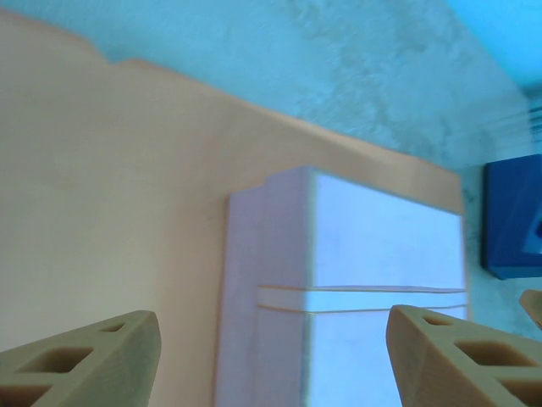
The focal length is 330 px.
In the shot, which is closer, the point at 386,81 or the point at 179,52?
the point at 179,52

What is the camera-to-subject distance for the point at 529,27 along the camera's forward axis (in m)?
0.53

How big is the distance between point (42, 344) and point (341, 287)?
0.11 m

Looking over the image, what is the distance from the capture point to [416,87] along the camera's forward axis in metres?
0.36

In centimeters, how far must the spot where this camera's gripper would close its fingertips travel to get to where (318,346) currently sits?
4.9

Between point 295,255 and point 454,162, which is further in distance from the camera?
point 454,162

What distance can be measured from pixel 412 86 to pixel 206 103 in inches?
10.42

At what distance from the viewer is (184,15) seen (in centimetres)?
19.3

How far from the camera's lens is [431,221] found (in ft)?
0.66

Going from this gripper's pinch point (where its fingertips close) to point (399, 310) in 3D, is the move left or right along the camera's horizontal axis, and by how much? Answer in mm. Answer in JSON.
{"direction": "right", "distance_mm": 34}

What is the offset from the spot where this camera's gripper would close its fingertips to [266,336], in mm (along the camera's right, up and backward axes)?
(-1, -26, -53)

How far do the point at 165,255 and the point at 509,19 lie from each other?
63.9cm

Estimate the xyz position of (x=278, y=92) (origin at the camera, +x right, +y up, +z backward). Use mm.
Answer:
(7, 76, -232)

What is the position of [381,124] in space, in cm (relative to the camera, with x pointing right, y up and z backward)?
(10.7, 7.3, -31.0)

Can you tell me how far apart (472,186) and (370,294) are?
0.36m

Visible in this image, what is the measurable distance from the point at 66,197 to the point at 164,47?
9.7 cm

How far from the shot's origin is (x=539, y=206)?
0.39 m

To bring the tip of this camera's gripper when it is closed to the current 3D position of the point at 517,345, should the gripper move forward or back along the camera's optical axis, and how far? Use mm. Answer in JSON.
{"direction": "back", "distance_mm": 26}

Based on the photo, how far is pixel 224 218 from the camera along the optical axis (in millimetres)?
193

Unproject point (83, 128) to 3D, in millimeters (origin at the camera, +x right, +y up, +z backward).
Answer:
(-85, 34, -152)

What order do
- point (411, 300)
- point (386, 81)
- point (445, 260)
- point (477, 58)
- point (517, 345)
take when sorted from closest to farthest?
point (517, 345) < point (411, 300) < point (445, 260) < point (386, 81) < point (477, 58)

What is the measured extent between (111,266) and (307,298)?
0.299ft

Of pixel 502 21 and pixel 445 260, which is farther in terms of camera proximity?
pixel 502 21

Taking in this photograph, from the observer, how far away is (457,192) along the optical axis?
1.304 feet

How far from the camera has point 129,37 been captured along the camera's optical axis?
0.17 metres

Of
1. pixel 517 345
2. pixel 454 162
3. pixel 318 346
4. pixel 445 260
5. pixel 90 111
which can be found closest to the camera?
pixel 517 345

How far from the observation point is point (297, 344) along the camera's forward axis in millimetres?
131
